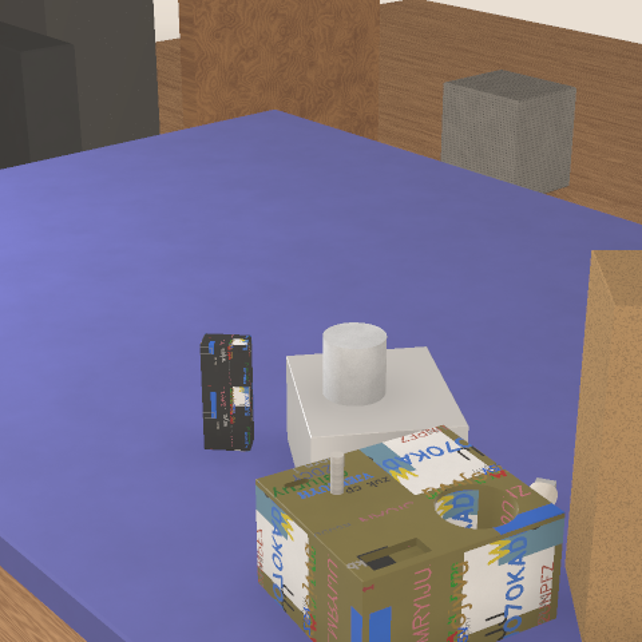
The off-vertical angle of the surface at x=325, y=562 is 0°.
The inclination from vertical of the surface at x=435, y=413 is 90°.
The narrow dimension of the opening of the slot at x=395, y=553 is 1.5 cm.
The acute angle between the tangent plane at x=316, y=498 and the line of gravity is 90°.
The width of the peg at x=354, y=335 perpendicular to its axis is 4.4 cm.
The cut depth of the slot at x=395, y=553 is 0.5 cm.
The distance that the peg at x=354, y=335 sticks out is 4.3 cm.
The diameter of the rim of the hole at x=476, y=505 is 4.9 cm.
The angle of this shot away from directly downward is 66°.
